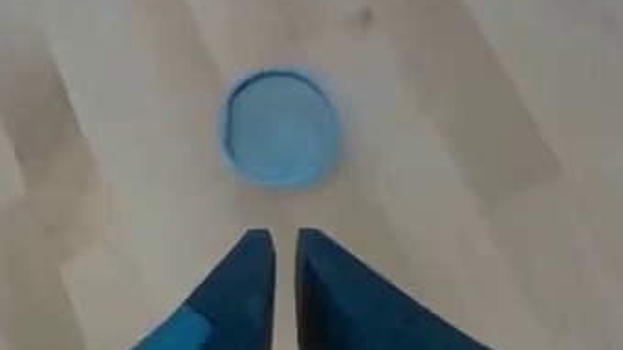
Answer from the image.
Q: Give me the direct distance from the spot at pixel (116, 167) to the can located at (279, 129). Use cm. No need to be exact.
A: Approximately 10 centimetres.
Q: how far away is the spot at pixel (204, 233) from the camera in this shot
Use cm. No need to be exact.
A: Approximately 34 centimetres.
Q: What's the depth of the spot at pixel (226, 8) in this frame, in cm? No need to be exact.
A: Approximately 36 centimetres.
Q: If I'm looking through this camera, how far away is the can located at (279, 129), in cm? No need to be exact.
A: Approximately 34 centimetres.
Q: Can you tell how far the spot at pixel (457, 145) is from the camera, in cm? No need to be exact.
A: Approximately 34 centimetres.
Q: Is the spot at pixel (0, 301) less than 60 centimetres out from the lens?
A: Yep.
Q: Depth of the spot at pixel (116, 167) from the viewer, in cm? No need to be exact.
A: Approximately 35 centimetres.
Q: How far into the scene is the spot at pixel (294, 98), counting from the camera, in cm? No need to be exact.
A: Approximately 35 centimetres.
